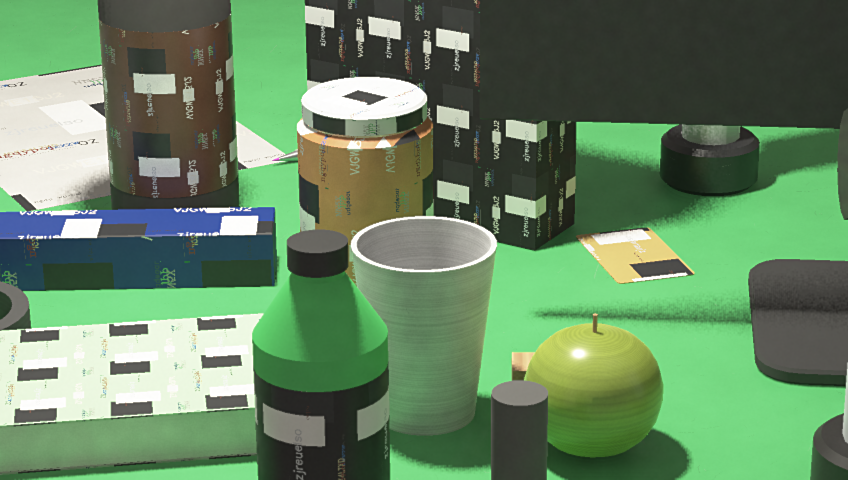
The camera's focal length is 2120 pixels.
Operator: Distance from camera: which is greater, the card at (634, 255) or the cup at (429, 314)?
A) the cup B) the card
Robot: B
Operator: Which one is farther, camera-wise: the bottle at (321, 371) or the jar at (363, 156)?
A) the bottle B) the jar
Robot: B
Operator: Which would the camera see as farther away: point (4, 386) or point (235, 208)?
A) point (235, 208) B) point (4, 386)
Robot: A
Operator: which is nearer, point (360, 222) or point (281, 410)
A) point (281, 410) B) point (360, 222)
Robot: A
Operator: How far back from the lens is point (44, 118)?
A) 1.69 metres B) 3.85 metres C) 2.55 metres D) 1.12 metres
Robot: A
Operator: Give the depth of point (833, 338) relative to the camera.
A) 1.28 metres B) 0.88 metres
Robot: A
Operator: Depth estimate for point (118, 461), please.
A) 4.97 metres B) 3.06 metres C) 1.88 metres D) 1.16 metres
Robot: D
